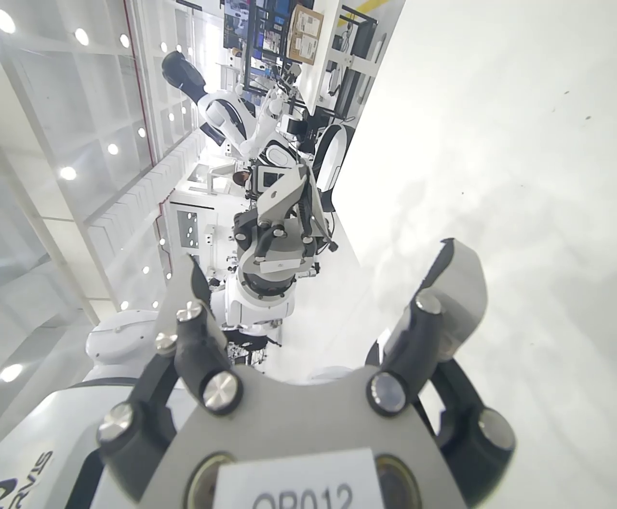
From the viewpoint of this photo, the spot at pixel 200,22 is 4.34 metres away.
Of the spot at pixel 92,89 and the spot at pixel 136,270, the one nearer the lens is the spot at pixel 92,89.
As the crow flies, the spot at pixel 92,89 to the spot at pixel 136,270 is 3.63 metres.
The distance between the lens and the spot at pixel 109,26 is 3.70 metres.
